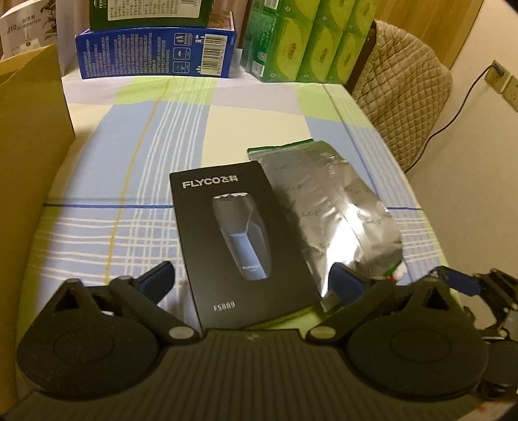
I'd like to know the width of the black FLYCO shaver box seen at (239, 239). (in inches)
Something like 3.0 in.
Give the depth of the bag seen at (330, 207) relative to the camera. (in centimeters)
Somewhere near 18.2 cm.
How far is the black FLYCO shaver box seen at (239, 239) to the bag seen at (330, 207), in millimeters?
Around 76 mm, point to point.
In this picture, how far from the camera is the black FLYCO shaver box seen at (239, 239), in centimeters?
The depth is 15.9 cm.
